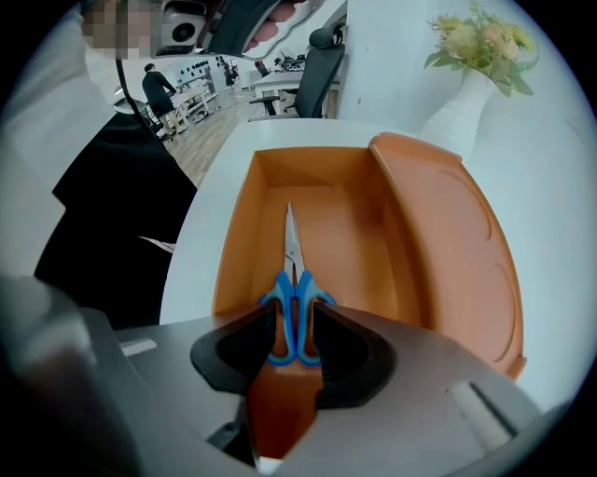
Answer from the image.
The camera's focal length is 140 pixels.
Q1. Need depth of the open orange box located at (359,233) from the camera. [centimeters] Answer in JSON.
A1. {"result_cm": 14.0}

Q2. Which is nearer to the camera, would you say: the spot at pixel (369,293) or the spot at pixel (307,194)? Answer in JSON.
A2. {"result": "spot at pixel (369,293)"}

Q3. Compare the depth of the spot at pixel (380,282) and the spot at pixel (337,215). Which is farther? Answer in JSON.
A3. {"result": "spot at pixel (337,215)"}

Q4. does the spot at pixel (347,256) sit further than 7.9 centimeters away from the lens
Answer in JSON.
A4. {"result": true}

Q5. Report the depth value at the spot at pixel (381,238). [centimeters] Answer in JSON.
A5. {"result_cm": 13.5}

